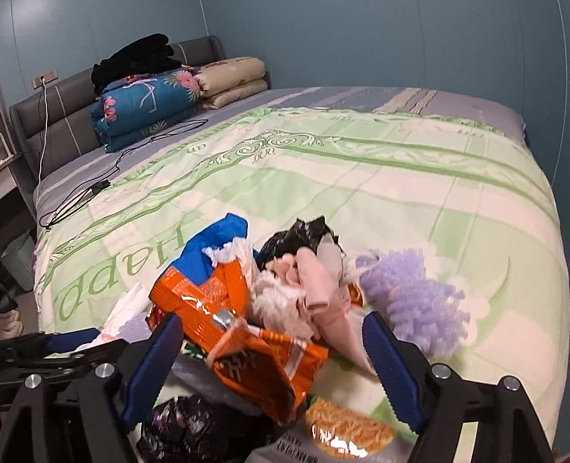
what's the gap in depth from the spot at (x=358, y=327) to the spot at (x=321, y=69) The gap is 1487 millimetres.
what's the gap in depth from the spot at (x=195, y=269) to the spot at (x=281, y=145) The gap is 372 millimetres.
what's the gap in depth from the spot at (x=367, y=382) to the spot at (x=376, y=44) The gap is 1147 millimetres.
Range to the spot at (x=465, y=235)? The depth is 247 millimetres.
What is the distance between the spot at (x=376, y=44) and the spot at (x=465, y=235), measured point to point? About 1590 millimetres apart.
